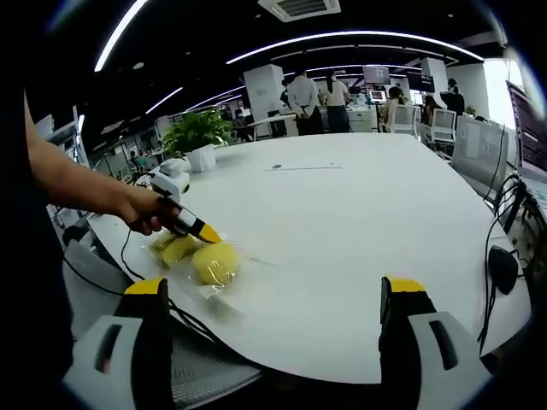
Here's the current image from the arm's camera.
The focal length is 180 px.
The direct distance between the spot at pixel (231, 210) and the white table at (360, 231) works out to 33 centimetres.
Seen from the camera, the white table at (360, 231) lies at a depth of 31 centimetres.
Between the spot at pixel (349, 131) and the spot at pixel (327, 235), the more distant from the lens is the spot at pixel (349, 131).
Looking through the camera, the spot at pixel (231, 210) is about 48 centimetres away.
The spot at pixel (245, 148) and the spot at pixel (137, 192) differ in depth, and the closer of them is the spot at pixel (137, 192).
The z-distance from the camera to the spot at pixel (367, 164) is 55 centimetres.
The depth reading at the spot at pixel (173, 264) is 33 centimetres.
